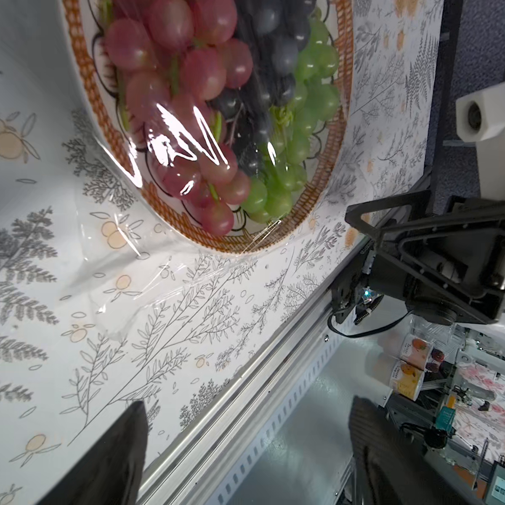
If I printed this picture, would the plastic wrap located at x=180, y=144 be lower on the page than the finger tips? No.
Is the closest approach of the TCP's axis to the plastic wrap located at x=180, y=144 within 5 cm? no
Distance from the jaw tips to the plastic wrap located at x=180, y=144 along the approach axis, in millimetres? 69 mm forward.
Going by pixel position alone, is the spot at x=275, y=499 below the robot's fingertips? Yes.
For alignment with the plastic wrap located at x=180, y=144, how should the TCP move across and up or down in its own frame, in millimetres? 29 mm left, then 71 mm up.
